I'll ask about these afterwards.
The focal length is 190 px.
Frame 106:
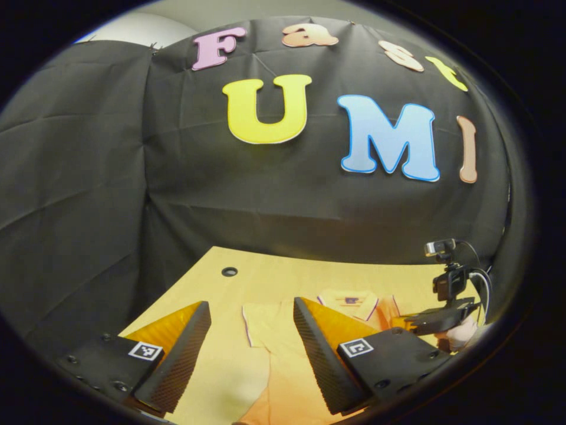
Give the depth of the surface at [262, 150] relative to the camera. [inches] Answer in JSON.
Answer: {"answer_in": 25.8}
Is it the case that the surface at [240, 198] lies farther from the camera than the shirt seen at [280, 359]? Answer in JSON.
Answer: {"answer": true}
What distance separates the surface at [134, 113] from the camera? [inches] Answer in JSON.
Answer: {"answer_in": 23.1}
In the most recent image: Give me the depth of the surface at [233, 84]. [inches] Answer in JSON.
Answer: {"answer_in": 23.1}
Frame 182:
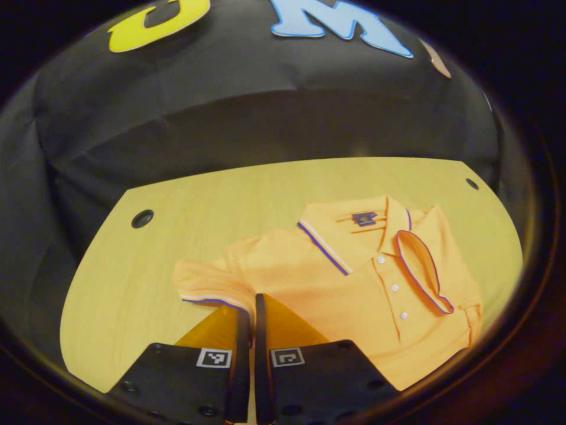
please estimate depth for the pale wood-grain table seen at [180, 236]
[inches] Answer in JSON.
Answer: {"answer_in": 10.5}
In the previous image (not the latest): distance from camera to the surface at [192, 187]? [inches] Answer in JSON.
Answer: {"answer_in": 28.5}
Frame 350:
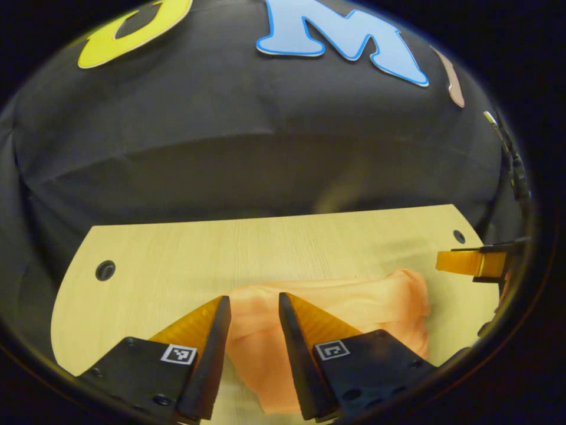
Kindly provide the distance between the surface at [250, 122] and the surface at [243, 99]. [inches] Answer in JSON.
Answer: {"answer_in": 1.9}
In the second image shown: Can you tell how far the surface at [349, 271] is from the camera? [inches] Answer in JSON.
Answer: {"answer_in": 8.3}
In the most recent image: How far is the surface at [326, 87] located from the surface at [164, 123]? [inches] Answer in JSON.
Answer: {"answer_in": 11.6}
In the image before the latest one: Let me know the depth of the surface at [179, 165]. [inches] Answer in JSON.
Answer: {"answer_in": 15.9}
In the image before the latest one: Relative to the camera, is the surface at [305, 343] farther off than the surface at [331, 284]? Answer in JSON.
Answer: {"answer": false}
